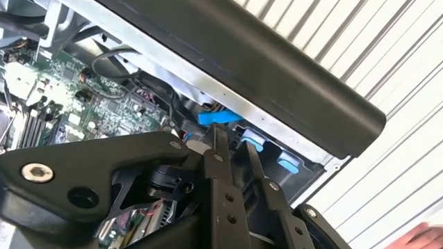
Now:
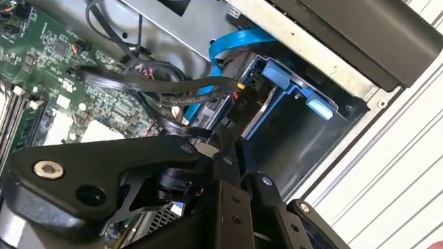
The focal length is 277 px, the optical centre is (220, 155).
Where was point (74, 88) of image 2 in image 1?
[83, 108]
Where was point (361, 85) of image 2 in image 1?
[319, 154]
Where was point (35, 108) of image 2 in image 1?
[50, 127]
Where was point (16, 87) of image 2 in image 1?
[32, 110]
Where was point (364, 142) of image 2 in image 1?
hidden
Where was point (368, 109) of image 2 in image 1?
[325, 171]
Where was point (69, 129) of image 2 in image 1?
hidden
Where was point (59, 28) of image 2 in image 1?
[66, 57]
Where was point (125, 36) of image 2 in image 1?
[126, 61]
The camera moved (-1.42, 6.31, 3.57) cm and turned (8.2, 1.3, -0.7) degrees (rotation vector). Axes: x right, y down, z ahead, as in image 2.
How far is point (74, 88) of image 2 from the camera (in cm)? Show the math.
In image 1: (83, 108)
Lens distortion: small
With the camera's turn undone = (83, 108) rotated by (-8.2, -1.3, 0.7) degrees = (77, 146)
Parallax in y = 146 - 88 = 58 px
Pixels from centre = 146 - 155 = -9 px
Depth = (focal length × move down - pixels from centre × move ahead) / parallax = (277 × 6.31 - (-9) × 3.57) / 58 = (1747.87 - (-32.13)) / 58 = 1780 / 58 = 30.7 cm
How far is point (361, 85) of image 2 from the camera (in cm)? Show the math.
In image 1: (319, 154)
Lens distortion: small
With the camera's turn undone = (319, 154) rotated by (-8.2, -1.3, 0.7) degrees = (313, 195)
Parallax in y = 195 - 85 = 110 px
Pixels from centre = 195 - 155 = 40 px
Depth = (focal length × move down - pixels from centre × move ahead) / parallax = (277 × 6.31 - 40 × 3.57) / 110 = (1747.87 - 142.8) / 110 = 1605.07 / 110 = 14.6 cm
